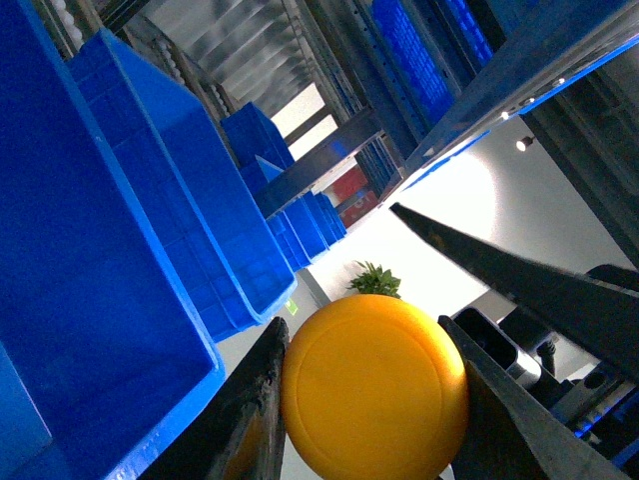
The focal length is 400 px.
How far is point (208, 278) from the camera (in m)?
0.472
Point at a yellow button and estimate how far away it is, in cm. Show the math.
Pixel: (375, 391)
Opposite edges: (282, 386), (466, 386)
Span in the image = 466 − 282 = 184 px
Real span ≈ 3.7 cm
Distance from the camera = focal length × real span ÷ span in the image = 400 × 3.7 ÷ 184 = 8.0 cm
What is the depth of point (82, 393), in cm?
33.8
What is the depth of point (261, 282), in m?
0.772
